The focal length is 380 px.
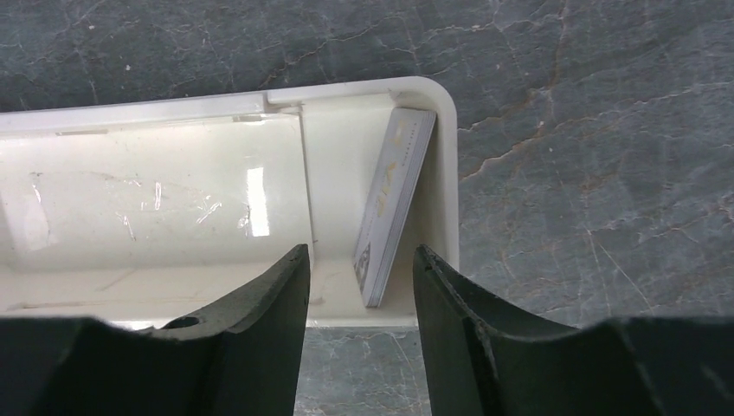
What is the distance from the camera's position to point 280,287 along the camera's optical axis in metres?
0.099

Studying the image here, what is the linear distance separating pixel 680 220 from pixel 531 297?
0.289 feet

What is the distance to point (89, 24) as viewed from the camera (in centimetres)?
19.4

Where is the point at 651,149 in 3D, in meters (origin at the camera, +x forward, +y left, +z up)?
(0.193, -0.149, 0.031)

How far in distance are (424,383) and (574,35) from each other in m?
0.211

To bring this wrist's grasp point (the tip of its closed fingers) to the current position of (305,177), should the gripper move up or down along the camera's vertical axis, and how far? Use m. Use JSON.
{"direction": "up", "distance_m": 0.034}

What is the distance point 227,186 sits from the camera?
0.209 m

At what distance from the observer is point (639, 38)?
0.181m

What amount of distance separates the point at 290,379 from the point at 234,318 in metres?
0.040

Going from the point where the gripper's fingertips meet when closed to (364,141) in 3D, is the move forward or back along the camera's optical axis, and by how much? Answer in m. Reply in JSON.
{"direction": "forward", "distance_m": 0.051}

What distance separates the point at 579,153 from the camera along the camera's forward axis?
0.641 feet

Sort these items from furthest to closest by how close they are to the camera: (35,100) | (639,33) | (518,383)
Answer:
(35,100)
(639,33)
(518,383)

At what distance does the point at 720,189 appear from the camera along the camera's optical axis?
0.642 ft

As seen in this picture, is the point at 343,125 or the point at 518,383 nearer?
the point at 518,383

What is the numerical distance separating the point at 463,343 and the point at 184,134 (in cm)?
18.8

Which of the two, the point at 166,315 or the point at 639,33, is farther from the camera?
the point at 166,315

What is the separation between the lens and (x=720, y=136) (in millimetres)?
190

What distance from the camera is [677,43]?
181 mm

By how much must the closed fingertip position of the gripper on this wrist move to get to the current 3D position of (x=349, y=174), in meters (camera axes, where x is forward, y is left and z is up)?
(0.055, 0.007, 0.036)

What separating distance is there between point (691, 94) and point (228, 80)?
236mm

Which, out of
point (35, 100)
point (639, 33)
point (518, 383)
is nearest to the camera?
point (518, 383)

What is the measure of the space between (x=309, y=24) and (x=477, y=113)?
0.097 meters

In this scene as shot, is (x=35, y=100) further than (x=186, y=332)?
Yes

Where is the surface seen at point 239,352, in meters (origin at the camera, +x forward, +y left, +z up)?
(0.065, 0.022, -0.025)

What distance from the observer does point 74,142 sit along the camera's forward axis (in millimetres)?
209

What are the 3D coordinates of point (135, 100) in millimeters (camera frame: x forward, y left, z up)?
(202, 125, 59)

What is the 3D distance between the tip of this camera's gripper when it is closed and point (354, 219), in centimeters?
6.0
